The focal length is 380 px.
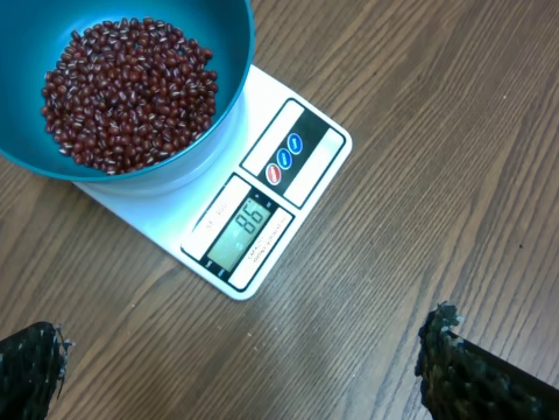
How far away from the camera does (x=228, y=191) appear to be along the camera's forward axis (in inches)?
10.62

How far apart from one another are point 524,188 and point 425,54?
13.7 centimetres

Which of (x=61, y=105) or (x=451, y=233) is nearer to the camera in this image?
(x=61, y=105)

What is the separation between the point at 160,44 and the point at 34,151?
0.109 m

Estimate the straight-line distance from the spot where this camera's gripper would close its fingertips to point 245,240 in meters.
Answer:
0.175

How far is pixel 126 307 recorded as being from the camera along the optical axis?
26.6 centimetres

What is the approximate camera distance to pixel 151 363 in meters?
0.261

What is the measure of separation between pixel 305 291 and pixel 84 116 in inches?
7.70

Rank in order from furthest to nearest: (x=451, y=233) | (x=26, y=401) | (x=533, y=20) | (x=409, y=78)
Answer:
(x=533, y=20) → (x=409, y=78) → (x=451, y=233) → (x=26, y=401)

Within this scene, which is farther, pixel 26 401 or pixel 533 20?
pixel 533 20

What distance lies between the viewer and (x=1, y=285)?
0.259 m

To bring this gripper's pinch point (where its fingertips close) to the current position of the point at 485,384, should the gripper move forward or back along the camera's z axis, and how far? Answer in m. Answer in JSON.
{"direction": "back", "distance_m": 0.018}

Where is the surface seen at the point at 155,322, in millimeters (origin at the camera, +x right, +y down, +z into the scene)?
(-90, 82, 267)

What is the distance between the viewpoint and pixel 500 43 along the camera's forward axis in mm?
344

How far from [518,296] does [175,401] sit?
0.874 ft

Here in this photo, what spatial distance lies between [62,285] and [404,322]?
25.4 centimetres

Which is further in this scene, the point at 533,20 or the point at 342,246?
the point at 533,20

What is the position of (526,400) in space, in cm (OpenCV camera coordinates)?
(4.1, 3.2, 6.7)

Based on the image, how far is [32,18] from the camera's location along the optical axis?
9.10 inches

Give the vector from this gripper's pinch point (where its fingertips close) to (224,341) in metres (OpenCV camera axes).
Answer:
(-0.031, 0.061, 0.175)

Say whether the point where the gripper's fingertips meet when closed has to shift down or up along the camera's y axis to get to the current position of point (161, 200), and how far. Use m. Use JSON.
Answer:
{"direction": "up", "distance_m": 0.041}

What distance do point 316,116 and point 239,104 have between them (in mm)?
59

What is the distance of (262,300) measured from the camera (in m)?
0.279

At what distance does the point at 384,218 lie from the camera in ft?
0.990

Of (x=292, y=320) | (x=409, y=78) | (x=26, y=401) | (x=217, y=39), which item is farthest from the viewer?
(x=409, y=78)

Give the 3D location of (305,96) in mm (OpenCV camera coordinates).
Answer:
(21, -93, 314)

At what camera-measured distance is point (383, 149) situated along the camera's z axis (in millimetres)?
313
